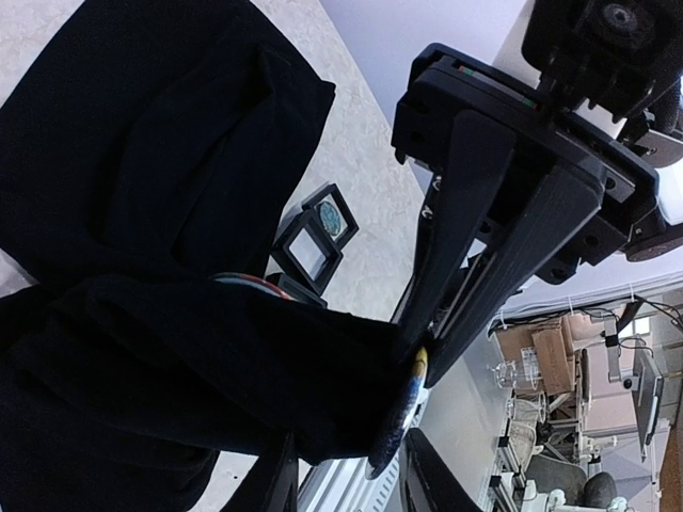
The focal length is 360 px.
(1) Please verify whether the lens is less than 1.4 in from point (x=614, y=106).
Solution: no
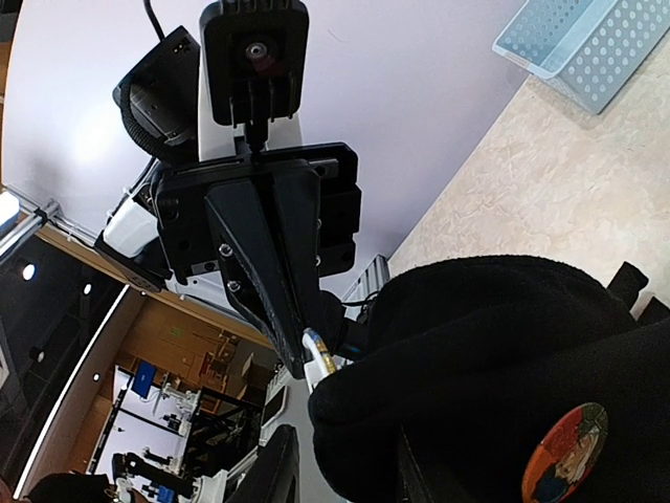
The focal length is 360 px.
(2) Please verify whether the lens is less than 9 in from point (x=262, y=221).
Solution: yes
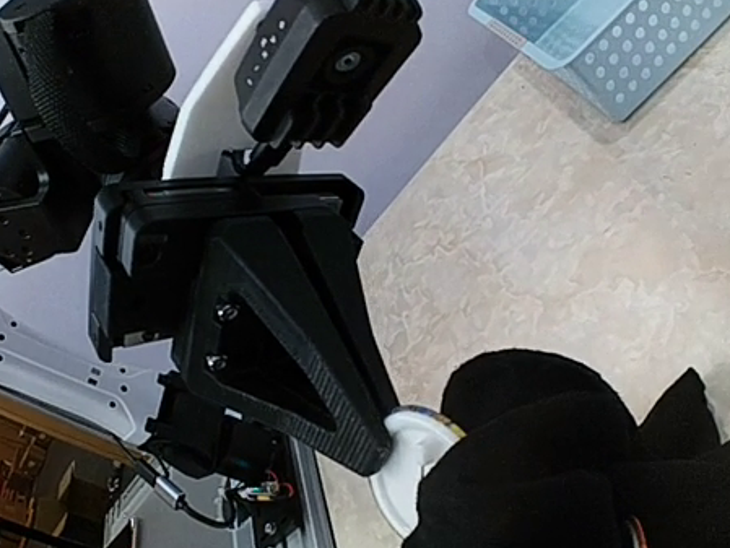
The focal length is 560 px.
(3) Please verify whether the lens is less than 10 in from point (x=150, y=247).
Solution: yes
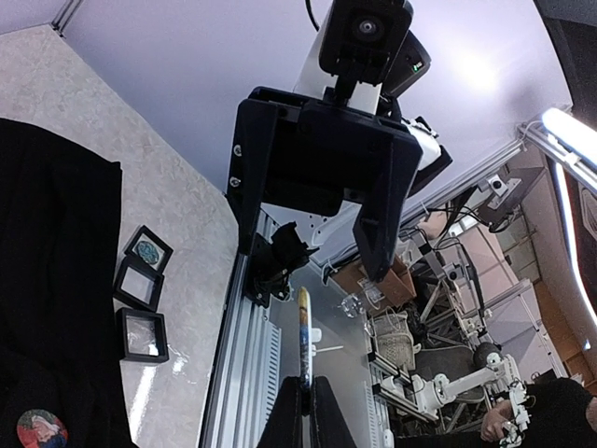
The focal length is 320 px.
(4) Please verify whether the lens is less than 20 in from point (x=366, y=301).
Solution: no
